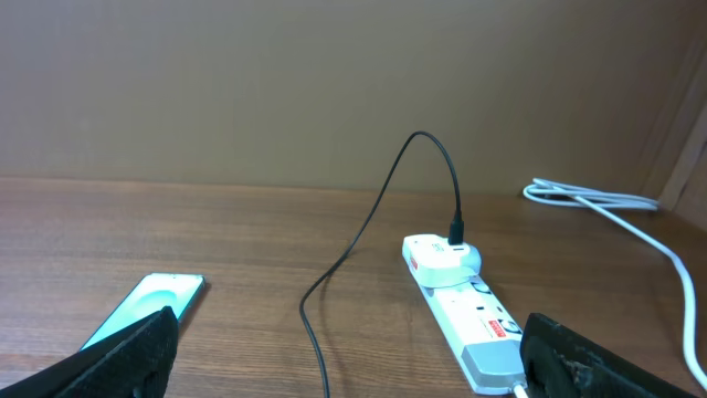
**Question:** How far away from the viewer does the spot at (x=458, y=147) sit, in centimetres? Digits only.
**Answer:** 61.7

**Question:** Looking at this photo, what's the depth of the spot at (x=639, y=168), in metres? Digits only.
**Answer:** 0.628

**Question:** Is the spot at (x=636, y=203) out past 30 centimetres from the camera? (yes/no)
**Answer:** Yes

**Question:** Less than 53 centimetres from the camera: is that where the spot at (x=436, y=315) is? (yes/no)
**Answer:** Yes

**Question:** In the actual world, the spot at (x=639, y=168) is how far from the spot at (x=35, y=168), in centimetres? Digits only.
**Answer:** 108.0

